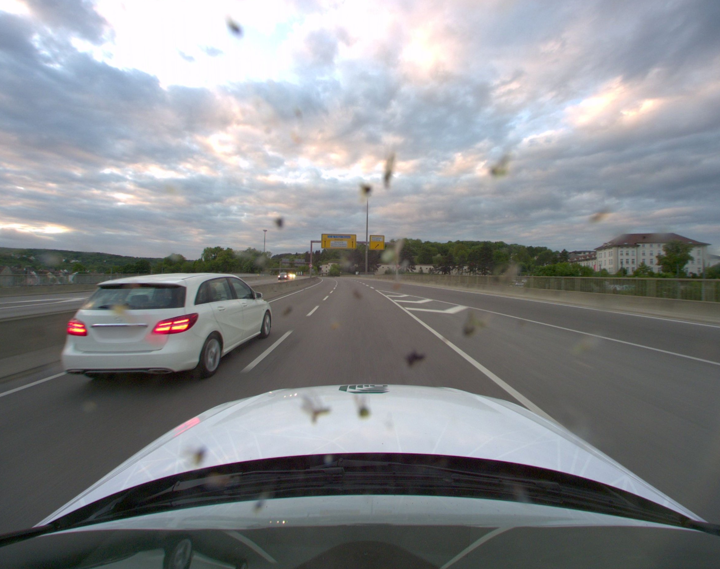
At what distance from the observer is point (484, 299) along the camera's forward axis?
16.1 meters

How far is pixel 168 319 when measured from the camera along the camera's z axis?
360 centimetres

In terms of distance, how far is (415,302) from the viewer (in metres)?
14.7

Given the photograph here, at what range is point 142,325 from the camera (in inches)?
128

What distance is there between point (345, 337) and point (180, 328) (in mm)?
3924

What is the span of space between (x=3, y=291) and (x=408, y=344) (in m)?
9.57

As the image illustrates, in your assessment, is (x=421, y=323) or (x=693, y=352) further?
(x=421, y=323)

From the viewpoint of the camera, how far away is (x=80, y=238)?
304cm

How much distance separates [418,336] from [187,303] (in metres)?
4.90

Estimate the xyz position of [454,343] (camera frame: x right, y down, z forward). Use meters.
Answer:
(2.04, 1.25, 6.51)

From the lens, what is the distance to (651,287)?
13305mm

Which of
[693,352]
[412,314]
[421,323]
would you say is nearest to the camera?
[693,352]

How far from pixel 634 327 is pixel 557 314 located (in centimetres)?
245

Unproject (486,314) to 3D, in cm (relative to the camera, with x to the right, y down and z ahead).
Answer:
(446, 104, 1054)

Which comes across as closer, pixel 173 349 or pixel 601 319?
pixel 173 349

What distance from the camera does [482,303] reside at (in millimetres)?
14043

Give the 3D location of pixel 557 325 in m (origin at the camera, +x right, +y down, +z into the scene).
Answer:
(5.54, 1.13, 8.41)

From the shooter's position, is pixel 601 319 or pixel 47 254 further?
pixel 601 319

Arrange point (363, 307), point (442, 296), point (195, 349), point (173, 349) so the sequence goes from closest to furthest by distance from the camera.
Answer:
point (173, 349)
point (195, 349)
point (363, 307)
point (442, 296)

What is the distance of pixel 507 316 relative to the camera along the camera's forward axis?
10166 millimetres

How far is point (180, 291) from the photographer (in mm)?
4042

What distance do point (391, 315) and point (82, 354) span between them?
8.49 metres

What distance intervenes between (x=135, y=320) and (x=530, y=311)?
1199 centimetres
